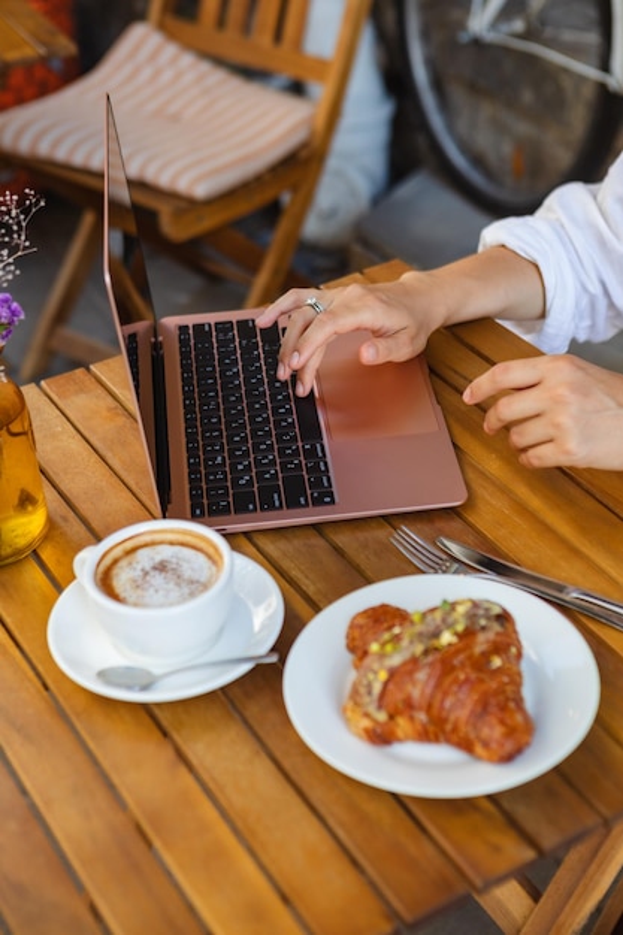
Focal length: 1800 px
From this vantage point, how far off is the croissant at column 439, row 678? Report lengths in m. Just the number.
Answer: 1.082
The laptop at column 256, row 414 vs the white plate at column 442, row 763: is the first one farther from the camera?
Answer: yes
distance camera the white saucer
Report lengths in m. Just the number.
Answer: 1.164
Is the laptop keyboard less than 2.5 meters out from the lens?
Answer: yes
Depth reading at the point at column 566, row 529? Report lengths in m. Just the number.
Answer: 1.279
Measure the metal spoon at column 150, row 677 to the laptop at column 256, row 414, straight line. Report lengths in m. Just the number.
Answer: 0.304
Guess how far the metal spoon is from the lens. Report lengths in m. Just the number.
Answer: 1.140
